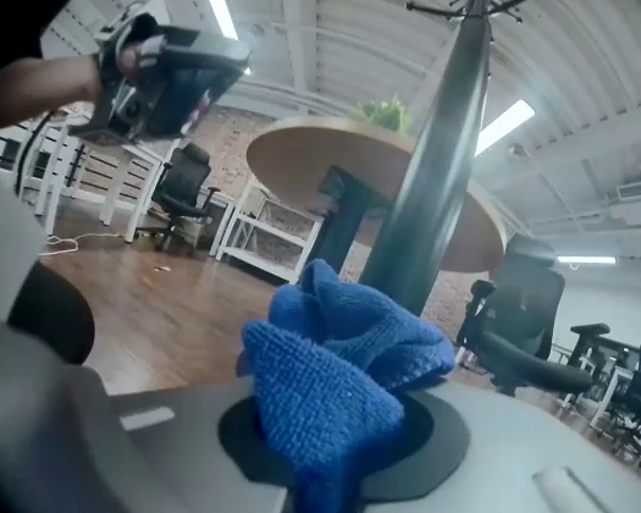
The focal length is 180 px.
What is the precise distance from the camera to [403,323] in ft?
0.238

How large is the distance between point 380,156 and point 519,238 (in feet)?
4.286

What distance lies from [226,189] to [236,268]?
1.413 meters

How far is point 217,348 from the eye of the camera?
2.229 ft

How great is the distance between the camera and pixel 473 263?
1.659 ft

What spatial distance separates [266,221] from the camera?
9.018 feet

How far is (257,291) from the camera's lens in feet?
5.414

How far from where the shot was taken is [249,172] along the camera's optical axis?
2.767 meters

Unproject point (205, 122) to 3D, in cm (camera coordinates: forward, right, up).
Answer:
(278.1, -213.7, 241.9)

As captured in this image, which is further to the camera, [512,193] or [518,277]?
[512,193]

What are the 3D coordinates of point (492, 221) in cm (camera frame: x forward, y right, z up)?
(25.3, 31.3, 7.2)

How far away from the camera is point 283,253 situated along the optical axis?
2.746m

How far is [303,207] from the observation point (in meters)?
0.885

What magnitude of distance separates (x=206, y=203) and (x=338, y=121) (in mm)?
2112

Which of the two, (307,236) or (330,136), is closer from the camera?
(330,136)

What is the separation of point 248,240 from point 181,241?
0.936 m

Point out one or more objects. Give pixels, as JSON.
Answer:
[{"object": "pole", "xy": [437, 193]}, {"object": "cloth", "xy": [333, 376]}]

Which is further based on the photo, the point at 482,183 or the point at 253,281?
the point at 482,183
